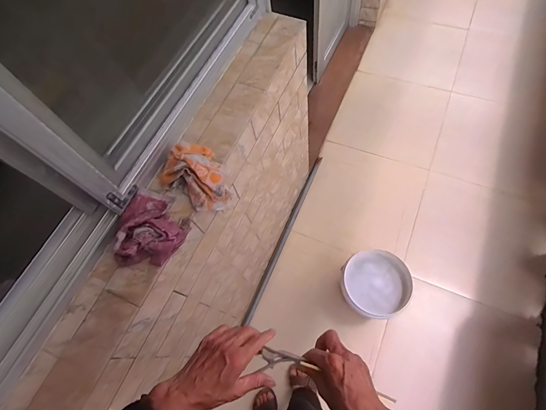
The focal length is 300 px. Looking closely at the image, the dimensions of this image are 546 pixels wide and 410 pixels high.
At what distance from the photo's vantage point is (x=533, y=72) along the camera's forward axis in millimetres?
2043

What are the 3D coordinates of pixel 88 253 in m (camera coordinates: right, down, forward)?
(-0.374, 0.099, 0.617)

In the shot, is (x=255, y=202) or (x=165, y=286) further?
(x=255, y=202)

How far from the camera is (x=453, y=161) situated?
1780mm

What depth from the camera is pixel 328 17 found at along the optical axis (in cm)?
181.3

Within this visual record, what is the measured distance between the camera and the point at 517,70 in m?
2.084

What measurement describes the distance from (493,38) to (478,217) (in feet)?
4.901

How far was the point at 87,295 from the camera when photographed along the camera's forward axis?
0.606 m

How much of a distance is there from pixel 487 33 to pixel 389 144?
126.2 cm

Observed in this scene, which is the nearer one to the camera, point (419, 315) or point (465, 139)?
point (419, 315)

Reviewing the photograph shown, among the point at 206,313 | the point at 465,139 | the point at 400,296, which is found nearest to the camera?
the point at 206,313

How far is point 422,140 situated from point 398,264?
0.976 meters

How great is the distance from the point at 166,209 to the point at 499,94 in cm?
232.0

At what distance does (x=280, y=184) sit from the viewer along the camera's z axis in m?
1.256

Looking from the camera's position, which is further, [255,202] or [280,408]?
[280,408]

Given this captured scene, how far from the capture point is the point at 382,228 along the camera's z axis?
1.597 metres

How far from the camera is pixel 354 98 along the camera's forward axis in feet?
6.910

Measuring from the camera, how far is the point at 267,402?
124.3cm

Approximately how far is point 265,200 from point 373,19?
1.966 metres

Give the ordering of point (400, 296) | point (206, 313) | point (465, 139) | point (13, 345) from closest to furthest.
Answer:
point (13, 345)
point (206, 313)
point (400, 296)
point (465, 139)

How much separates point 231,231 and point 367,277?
2.173 feet

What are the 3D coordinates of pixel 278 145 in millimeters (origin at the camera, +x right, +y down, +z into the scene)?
(21, -213, 1080)

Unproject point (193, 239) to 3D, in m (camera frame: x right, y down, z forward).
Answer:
(-0.185, 0.081, 0.705)
